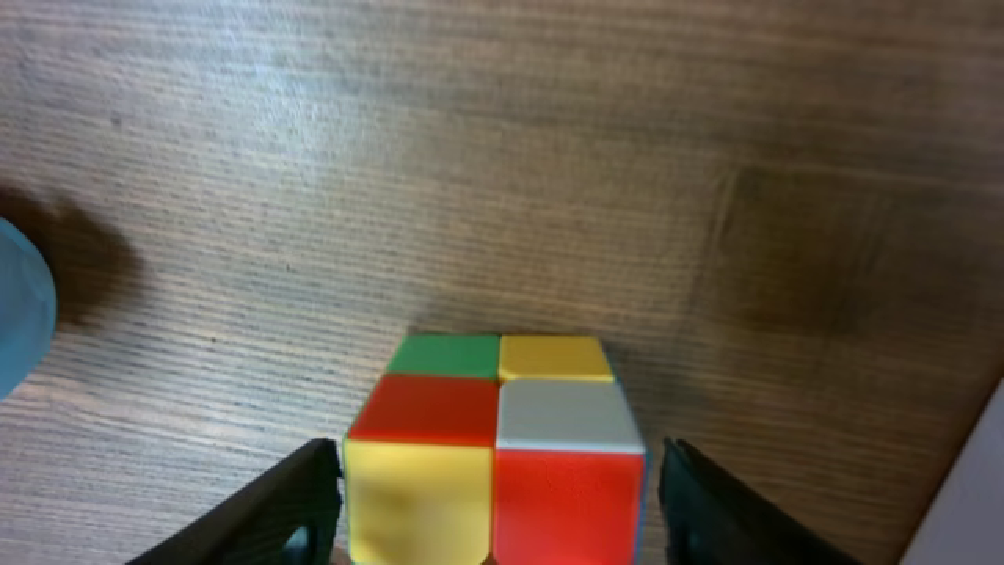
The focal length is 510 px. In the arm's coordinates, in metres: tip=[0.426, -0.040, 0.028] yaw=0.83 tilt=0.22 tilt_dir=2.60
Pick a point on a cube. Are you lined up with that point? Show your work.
Cube: pixel (570, 446)
Where the gripper would land: (498, 463)
Error right in the image: about 0.013 m
Error up in the image: about 0.011 m
Image right, in the arm's axes = (cos(yaw), sin(yaw)) = (cos(0.83), sin(0.83)) = (0.675, 0.738)
Image up, in the arm's axes = (-sin(yaw), cos(yaw)) = (-0.738, 0.675)
Move = error right * image right + error up * image up = 0.013 * (0.675, 0.738) + 0.011 * (-0.738, 0.675) = (0.001, 0.017) m
Target = tip + move = (0.426, -0.040) + (0.001, 0.017) = (0.427, -0.023) m
Length of the move = sqrt(0.001^2 + 0.017^2) = 0.017 m
Lined up (within 0.02 m)? 0.017 < 0.02, so yes
